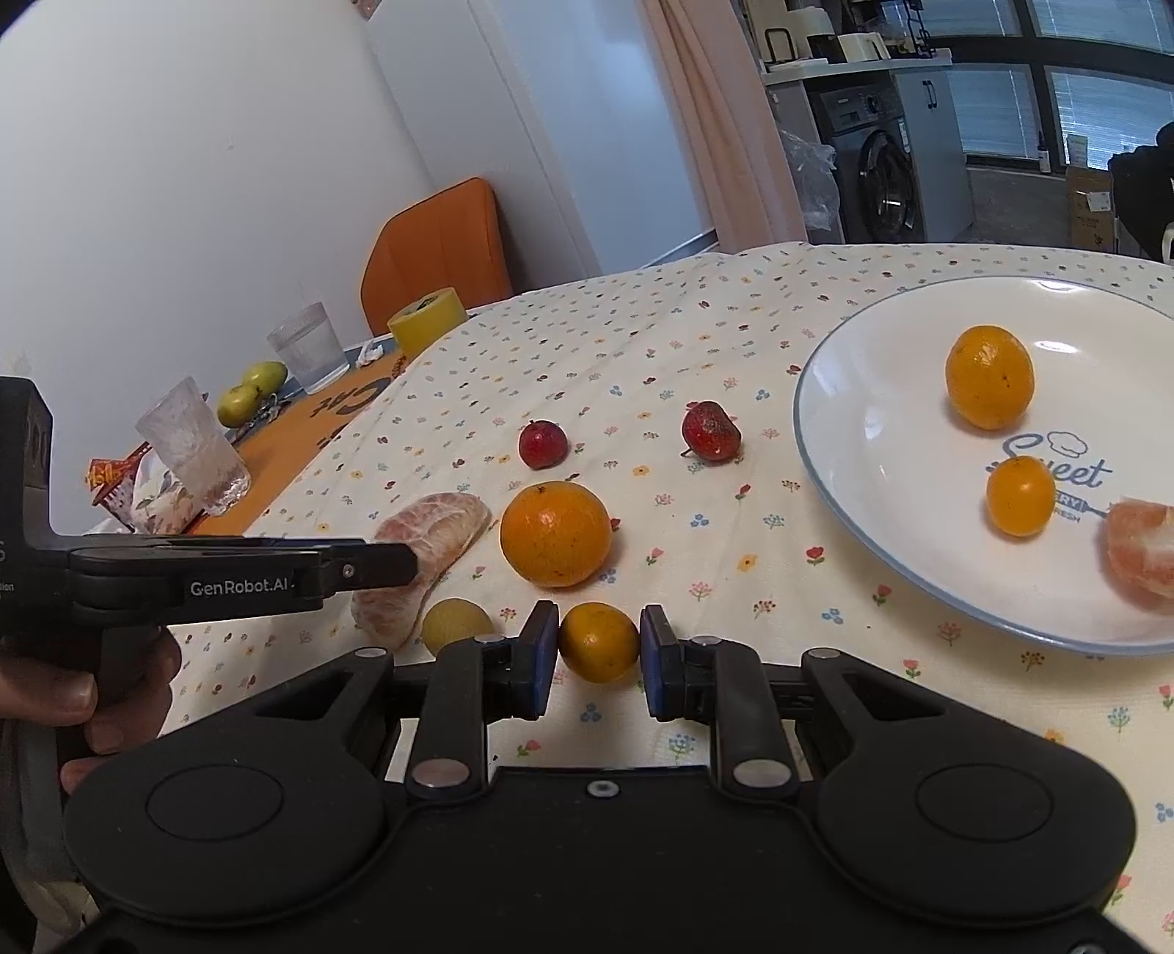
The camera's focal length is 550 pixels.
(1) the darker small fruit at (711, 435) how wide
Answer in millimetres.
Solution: My estimate is 22 millimetres.
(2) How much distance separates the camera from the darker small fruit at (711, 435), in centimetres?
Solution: The depth is 22.8 centimetres.
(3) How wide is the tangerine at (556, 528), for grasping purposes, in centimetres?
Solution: My estimate is 4.3 centimetres.
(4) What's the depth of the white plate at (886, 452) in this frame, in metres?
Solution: 0.190 metres.
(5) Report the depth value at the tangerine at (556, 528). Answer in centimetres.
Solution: About 19.8 centimetres from the camera.
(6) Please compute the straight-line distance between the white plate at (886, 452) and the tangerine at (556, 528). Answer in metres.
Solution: 0.129 metres or so.
